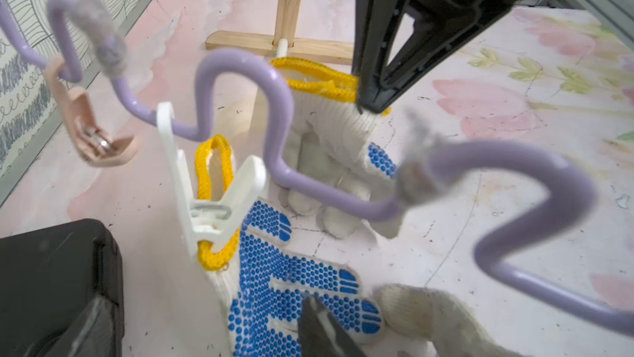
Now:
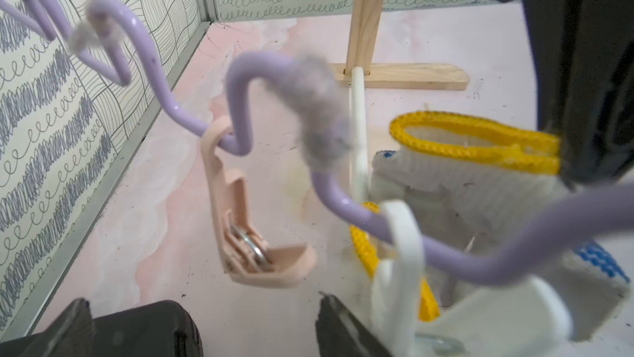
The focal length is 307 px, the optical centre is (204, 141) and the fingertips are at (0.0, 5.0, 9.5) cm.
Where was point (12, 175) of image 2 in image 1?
out of view
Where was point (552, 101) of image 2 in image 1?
[357, 54]
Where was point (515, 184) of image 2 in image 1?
[334, 110]
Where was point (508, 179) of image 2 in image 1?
[330, 106]
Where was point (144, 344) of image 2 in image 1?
[65, 247]
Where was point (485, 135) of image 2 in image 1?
[317, 74]
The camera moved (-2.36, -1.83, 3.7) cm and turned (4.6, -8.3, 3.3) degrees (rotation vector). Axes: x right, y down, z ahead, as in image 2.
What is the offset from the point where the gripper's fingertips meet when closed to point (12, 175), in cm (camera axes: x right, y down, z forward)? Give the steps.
Match in image 1: out of view, so can't triangulate
Depth by eye ≈ 27.3 cm
Right of the camera = (x - centre x) × depth / focal length = (12 - 204) × 27.3 / 307 = -17.1 cm
Down from the camera = (y - centre y) × depth / focal length = (175 - 141) × 27.3 / 307 = 3.0 cm
From the fingertips = (right, down, depth) - fingertips = (-17.1, 3.0, 27.3) - (0.0, 5.0, 9.5) = (-17.1, -2.0, 17.8) cm
Between the fingers? no
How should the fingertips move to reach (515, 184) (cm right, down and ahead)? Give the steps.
Match in image 1: (334, 110)
Lens distortion: small
Without the rotation = (334, 110) rotated by (-4.6, 8.3, -3.3) degrees = (388, 124)
Disparity in x = 388 - 515 = -127 px
Pixels from centre = 388 - 204 = 184 px
Depth = (focal length × move right - pixels from centre × move ahead) / disparity = (307 × (-2.36) - 184 × 3.7) / (-127) = (-724.52 - 680.8) / (-127) = -1405.32 / (-127) = 11.1 cm
Right of the camera = (x - centre x) × depth / focal length = (515 - 204) × 11.1 / 307 = 11.2 cm
Down from the camera = (y - centre y) × depth / focal length = (184 - 141) × 11.1 / 307 = 1.6 cm
From the fingertips = (right, down, depth) - fingertips = (11.2, 1.6, 11.1) - (0.0, 5.0, 9.5) = (11.2, -3.4, 1.6) cm
Between the fingers? no
